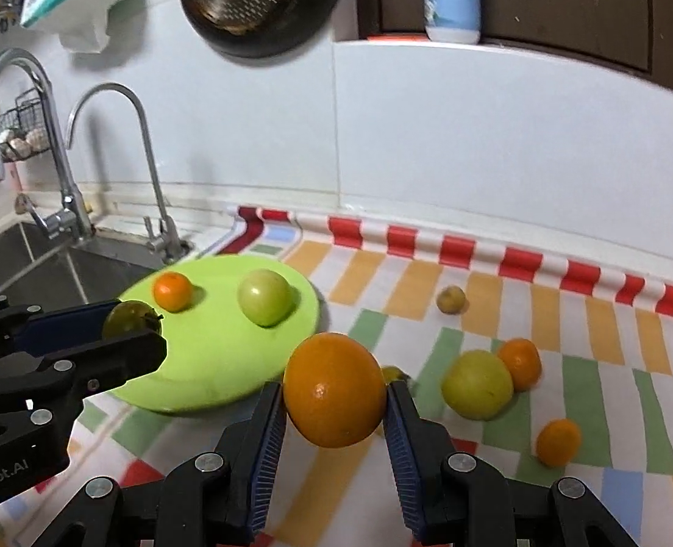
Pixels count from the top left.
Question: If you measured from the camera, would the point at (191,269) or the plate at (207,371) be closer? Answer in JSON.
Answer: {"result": "plate at (207,371)"}

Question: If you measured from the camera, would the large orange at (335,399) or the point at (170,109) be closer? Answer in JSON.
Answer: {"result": "large orange at (335,399)"}

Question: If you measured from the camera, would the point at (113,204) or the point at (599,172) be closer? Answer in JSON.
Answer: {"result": "point at (599,172)"}

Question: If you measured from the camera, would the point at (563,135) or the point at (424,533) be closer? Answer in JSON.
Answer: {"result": "point at (424,533)"}

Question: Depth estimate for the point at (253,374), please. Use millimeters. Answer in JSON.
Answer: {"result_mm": 272}

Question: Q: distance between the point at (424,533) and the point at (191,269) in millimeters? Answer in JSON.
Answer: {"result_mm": 393}

